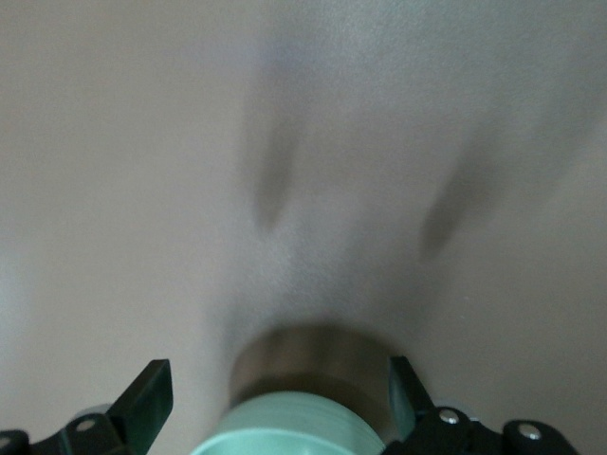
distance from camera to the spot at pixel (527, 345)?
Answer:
19.7 cm
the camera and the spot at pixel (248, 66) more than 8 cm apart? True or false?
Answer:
true
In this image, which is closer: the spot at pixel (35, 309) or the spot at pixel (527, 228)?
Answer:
the spot at pixel (527, 228)
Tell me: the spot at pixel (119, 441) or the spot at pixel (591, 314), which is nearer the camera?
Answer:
the spot at pixel (119, 441)
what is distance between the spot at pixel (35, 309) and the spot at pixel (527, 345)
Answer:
31.3 cm
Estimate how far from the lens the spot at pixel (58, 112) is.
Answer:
19.9 cm
